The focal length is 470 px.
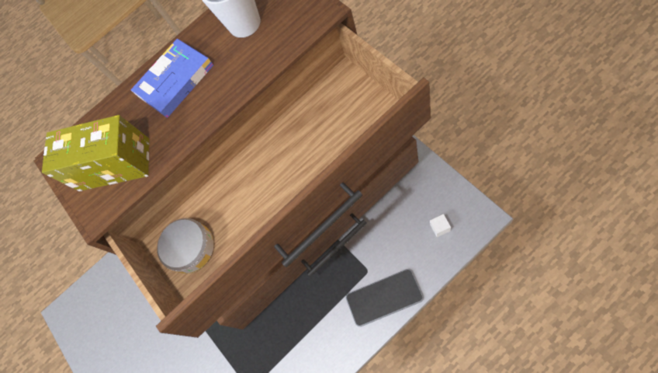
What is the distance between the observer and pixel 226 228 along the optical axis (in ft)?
2.560

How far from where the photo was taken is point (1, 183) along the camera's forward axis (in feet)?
8.098

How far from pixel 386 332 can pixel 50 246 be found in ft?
6.467

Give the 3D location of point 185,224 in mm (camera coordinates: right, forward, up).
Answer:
(-230, 759, -61)

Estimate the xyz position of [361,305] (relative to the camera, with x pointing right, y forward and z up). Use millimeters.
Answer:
(65, 932, -232)

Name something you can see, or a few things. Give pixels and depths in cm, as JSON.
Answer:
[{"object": "can", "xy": [185, 245], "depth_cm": 74.5}, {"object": "phone", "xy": [384, 298], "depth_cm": 92.7}, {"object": "box", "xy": [96, 154], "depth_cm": 64.4}]

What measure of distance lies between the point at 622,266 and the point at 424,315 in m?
0.727

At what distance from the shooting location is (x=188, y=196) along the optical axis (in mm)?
810

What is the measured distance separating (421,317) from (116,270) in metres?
1.134

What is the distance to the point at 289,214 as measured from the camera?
2.142 feet

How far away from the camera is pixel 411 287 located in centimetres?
92.3

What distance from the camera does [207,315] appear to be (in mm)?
694

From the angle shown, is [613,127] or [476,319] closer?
[476,319]

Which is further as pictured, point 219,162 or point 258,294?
point 258,294

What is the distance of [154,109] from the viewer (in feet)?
2.455

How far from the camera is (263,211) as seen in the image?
30.55 inches

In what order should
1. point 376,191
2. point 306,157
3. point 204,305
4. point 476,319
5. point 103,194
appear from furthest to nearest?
1. point 476,319
2. point 376,191
3. point 306,157
4. point 103,194
5. point 204,305

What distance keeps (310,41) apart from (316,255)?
43.1 centimetres
